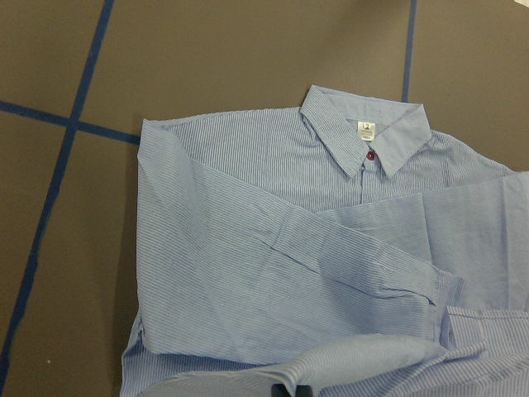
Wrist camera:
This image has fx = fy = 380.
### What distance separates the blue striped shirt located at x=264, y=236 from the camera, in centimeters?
44.0 cm

